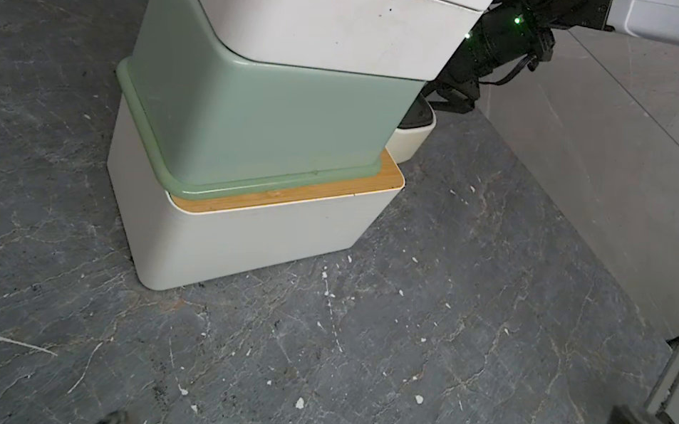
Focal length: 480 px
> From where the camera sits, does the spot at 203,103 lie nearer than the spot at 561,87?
Yep
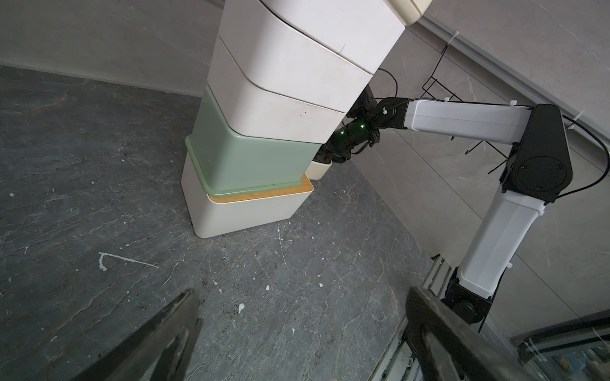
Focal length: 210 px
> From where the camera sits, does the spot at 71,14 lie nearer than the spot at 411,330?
Nope
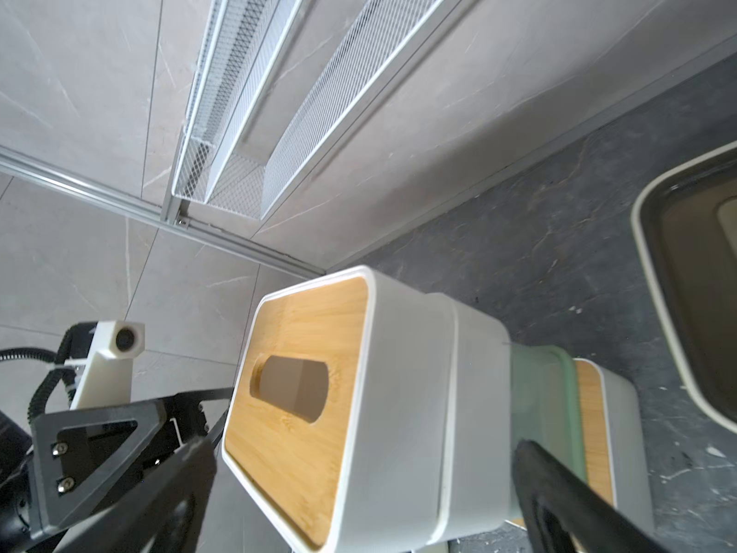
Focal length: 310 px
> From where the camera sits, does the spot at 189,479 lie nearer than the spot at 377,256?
Yep
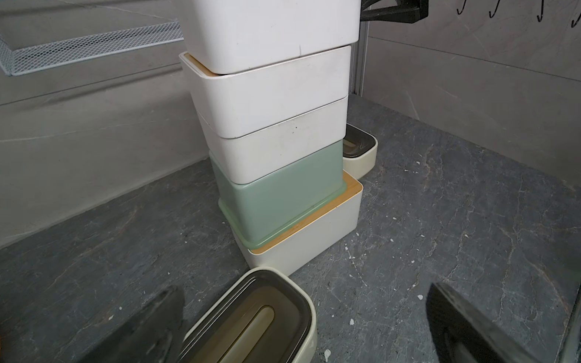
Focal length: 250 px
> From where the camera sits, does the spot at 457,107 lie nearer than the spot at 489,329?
Nope
